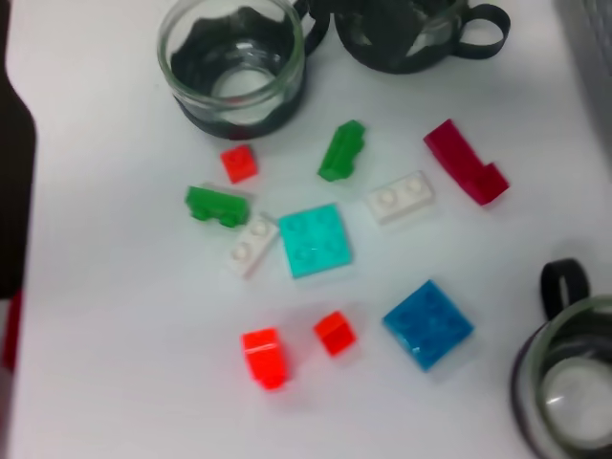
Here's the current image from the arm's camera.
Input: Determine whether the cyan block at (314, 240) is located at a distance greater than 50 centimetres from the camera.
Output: no
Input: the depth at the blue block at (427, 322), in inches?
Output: Approximately 10.9 inches.
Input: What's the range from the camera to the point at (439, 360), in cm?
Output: 28.0 centimetres.
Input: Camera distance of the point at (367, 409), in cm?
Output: The depth is 27.4 centimetres.
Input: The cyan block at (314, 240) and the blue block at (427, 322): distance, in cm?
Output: About 7.0 centimetres apart.
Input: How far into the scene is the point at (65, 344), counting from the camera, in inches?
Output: The depth is 11.5 inches.
